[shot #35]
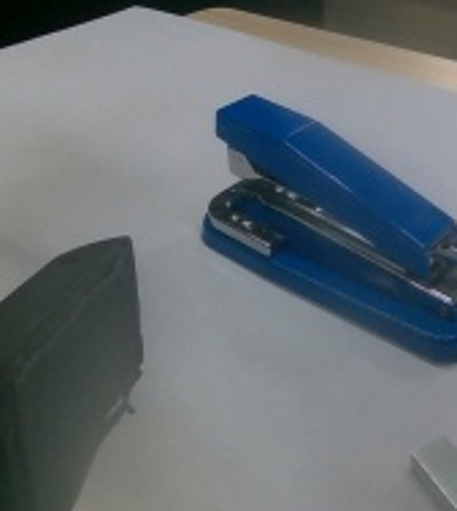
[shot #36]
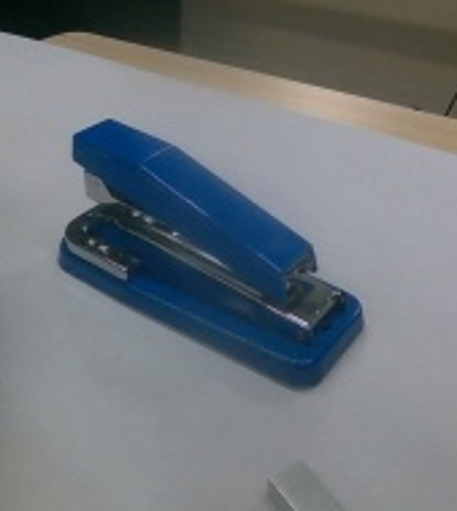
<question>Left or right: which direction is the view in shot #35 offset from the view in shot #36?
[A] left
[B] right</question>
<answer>A</answer>
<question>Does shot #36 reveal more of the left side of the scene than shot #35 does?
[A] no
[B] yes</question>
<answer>A</answer>
